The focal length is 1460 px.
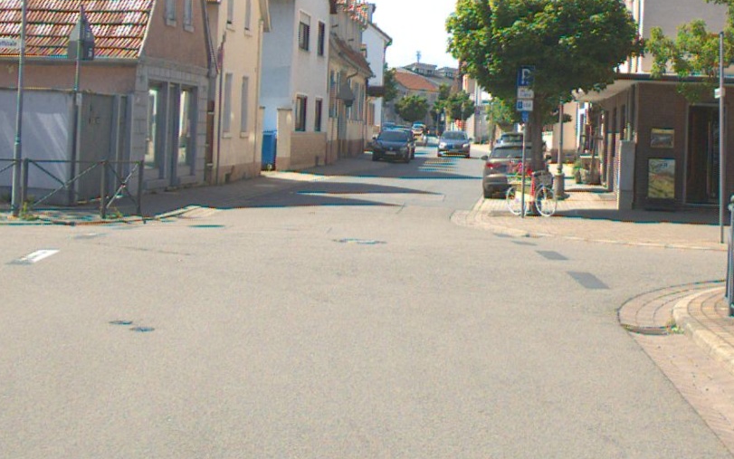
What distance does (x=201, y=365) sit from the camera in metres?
10.2

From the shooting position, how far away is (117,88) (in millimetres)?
30878

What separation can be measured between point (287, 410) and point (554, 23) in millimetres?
21953

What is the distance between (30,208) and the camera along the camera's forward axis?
2434cm

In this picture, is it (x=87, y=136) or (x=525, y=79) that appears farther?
(x=525, y=79)

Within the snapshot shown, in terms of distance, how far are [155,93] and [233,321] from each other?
21.0 metres

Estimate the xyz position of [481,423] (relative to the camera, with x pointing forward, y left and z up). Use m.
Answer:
(8.19, -0.63, -1.02)

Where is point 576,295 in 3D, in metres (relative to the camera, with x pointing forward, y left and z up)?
(14.92, -2.15, -0.64)

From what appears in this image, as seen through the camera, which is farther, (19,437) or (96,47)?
(96,47)

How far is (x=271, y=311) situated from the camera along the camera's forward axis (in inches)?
516

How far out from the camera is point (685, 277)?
56.0 ft

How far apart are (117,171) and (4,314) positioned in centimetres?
1674

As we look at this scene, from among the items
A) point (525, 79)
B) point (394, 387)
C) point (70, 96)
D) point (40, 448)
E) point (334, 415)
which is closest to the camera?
point (40, 448)

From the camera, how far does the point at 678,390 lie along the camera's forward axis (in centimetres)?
945

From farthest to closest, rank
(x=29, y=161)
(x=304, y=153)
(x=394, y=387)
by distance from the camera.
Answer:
(x=304, y=153) > (x=29, y=161) > (x=394, y=387)

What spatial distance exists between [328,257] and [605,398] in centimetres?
890

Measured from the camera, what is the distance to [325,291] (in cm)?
1469

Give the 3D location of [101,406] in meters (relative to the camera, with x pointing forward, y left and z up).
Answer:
(8.64, 1.53, -0.97)

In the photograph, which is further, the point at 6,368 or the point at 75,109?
the point at 75,109

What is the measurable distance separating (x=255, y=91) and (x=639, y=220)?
1758 centimetres

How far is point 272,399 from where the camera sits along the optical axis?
885 centimetres

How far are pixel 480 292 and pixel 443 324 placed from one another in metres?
2.44

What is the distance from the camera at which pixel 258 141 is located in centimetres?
4394
